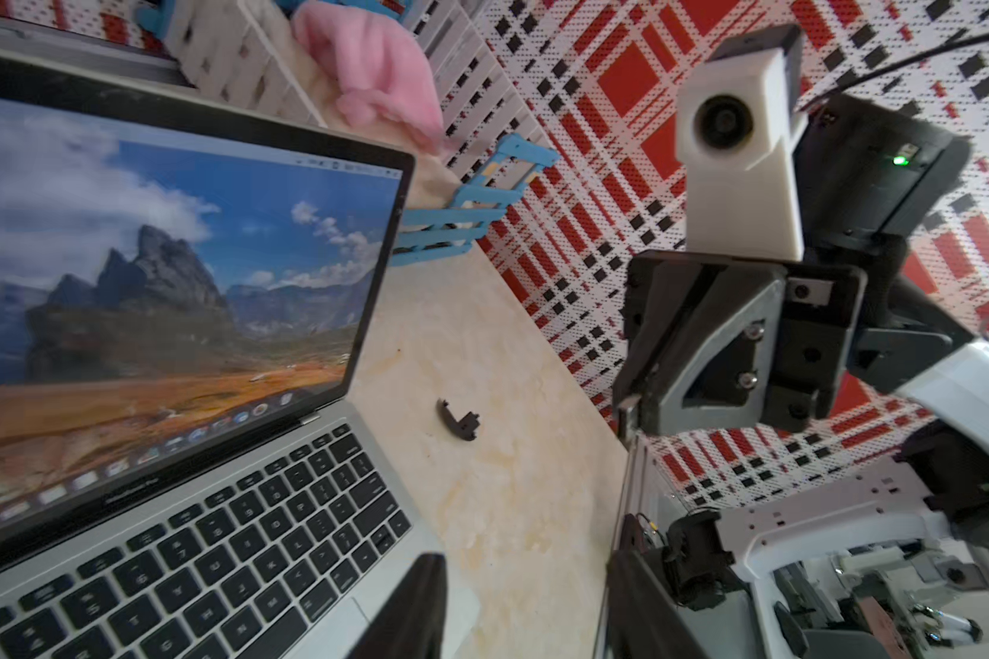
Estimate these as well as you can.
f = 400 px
Query: How far must you still advance to be level with the laptop at (x=191, y=531) (inches)? A rough figure will do. Answer in a sentence.
Result: Along the tool axis, the laptop at (x=191, y=531) sits beyond the tool tip by 4 inches.
Query: So is the laptop at (x=191, y=531) left of the fingers, or right of them? Answer in a sentence.
Result: The side of the gripper that the laptop at (x=191, y=531) is on is the left.
